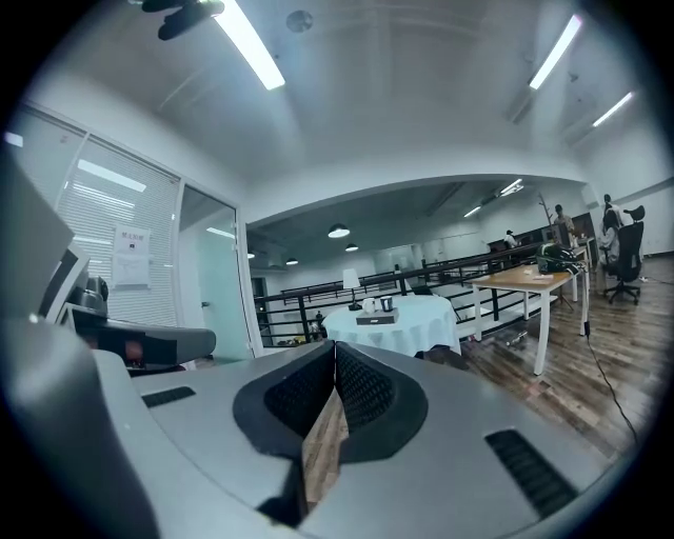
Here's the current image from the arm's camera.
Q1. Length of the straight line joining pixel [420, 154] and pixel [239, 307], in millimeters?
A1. 3259 millimeters

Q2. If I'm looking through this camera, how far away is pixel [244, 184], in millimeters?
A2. 2290 millimeters

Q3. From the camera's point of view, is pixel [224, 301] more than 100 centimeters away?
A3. yes

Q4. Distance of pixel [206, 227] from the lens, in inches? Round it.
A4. 81 inches

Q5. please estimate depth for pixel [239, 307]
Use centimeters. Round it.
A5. 191 centimeters

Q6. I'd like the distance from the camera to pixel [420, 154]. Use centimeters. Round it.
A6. 180 centimeters

